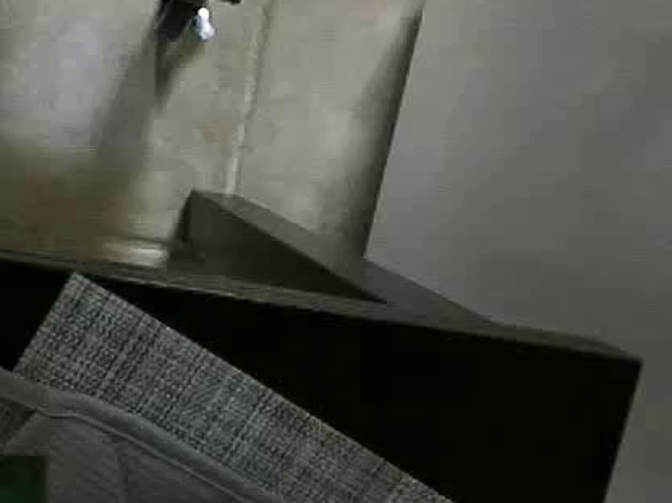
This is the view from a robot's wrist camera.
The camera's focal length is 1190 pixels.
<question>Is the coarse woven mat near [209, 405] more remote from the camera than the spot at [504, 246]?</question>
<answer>no</answer>
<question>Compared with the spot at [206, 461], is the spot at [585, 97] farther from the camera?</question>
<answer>yes</answer>
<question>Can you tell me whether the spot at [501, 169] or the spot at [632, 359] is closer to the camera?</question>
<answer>spot at [632, 359]</answer>
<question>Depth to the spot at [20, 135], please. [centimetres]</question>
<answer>114.7</answer>
